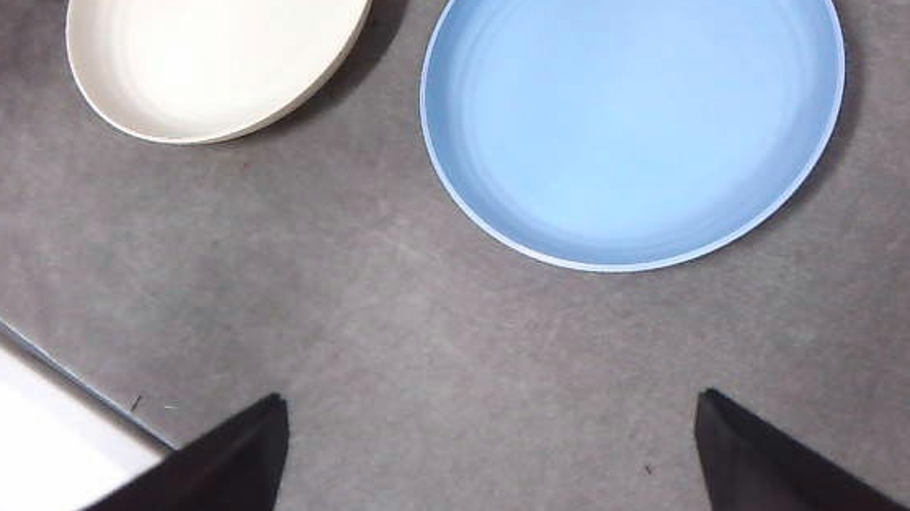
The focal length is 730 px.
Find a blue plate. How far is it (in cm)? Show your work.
Position in the image: (633, 79)
Edge pixels: (422, 82), (843, 82)
Size in pixels = 843 − 422 = 421 px
Actual size ≈ 19.9 cm
Depth = focal length × actual size ÷ size in pixels = 730 × 19.9 ÷ 421 = 34.5 cm
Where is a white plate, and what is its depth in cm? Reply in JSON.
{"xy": [205, 28], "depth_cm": 44.9}
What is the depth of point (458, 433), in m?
0.35
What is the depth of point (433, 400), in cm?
35.6
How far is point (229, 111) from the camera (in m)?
0.42
